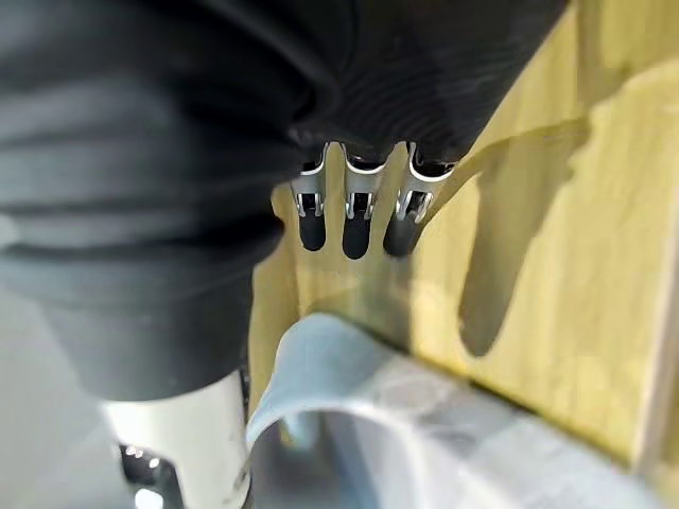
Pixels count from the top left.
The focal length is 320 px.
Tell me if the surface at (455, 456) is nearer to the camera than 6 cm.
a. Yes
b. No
b
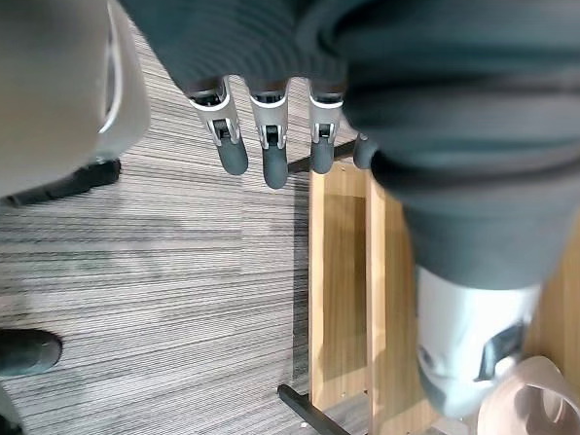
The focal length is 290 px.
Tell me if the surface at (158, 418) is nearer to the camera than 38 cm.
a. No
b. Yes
a
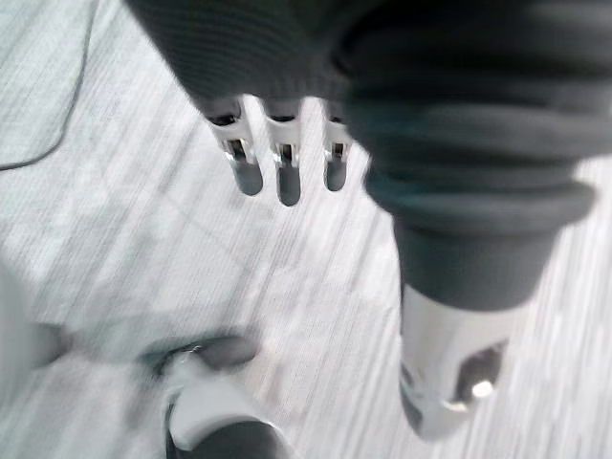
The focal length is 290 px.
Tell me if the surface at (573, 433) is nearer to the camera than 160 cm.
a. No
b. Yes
b
